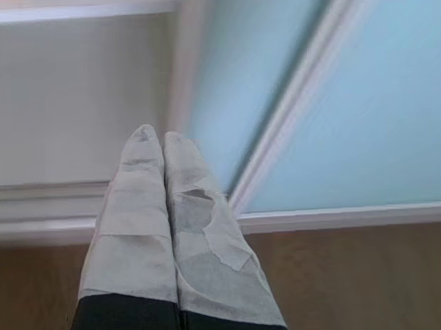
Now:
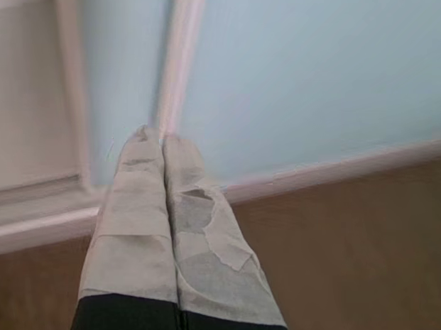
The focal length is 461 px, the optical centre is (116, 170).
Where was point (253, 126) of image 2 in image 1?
[359, 162]
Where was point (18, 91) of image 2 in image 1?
[107, 82]
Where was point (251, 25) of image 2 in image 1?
[390, 70]
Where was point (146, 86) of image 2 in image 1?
[254, 111]
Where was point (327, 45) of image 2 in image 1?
out of view
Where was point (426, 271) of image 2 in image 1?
out of view
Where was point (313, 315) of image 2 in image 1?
out of view
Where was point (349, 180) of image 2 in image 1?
out of view
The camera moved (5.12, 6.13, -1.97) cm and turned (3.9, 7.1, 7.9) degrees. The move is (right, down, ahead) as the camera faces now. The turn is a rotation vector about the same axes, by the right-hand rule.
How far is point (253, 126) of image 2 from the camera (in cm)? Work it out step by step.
In image 1: (359, 162)
Lens distortion: small
With the camera's turn undone = (359, 162) rotated by (-3.9, -7.1, -7.9) degrees = (289, 165)
Parallax in y = 165 - 126 = 39 px
Pixels from centre = 165 - 170 = -5 px
Depth = (focal length * move down - pixels from centre * move ahead) / parallax = (461 * 6.13 - (-5) * (-1.97)) / 39 = (2825.93 - 9.85) / 39 = 2816.08 / 39 = 72.2 cm
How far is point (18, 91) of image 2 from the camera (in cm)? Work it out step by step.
In image 1: (107, 82)
Lens distortion: small
With the camera's turn undone = (107, 82) rotated by (-3.9, -7.1, -7.9) degrees = (40, 119)
Parallax in y = 119 - 91 = 28 px
Pixels from centre = 119 - 170 = -51 px
Depth = (focal length * move down - pixels from centre * move ahead) / parallax = (461 * 6.13 - (-51) * (-1.97)) / 28 = (2825.93 - 100.47) / 28 = 2725.46 / 28 = 97.3 cm
